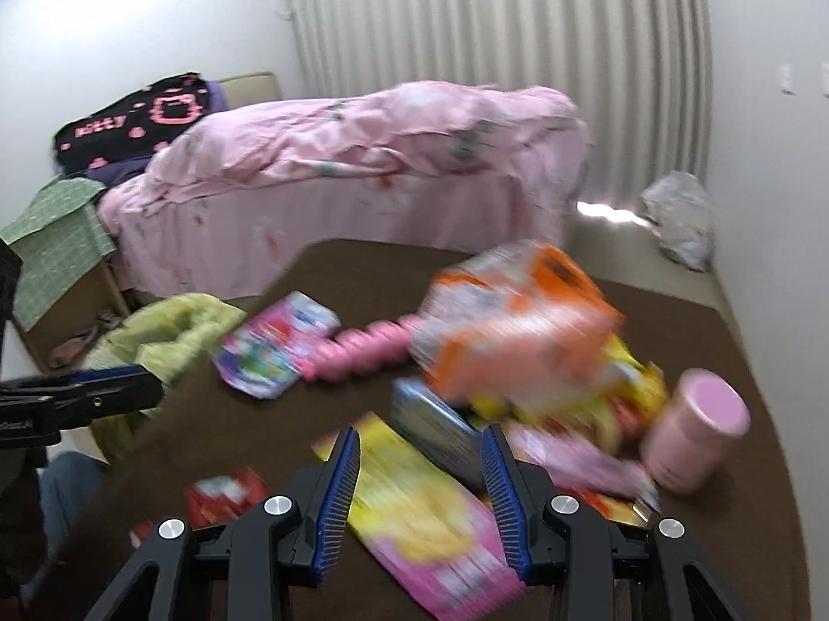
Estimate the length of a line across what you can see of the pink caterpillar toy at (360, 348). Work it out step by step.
Actual size: about 3.5 cm
Endpoints: (355, 329), (367, 374)
Size in pixels = sqrt((367 - 355)^2 + (374 - 329)^2) = 47 px
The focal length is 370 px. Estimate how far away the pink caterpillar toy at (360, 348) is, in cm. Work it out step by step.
Depth = focal length * actual size / size in pixels = 370 * 3.5 / 47 = 27.6 cm
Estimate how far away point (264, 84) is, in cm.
191.8
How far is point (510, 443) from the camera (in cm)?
18.3
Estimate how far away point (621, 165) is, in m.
1.70
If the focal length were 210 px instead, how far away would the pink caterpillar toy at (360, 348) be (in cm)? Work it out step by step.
Depth = focal length * actual size / size in pixels = 210 * 3.5 / 47 = 15.6 cm
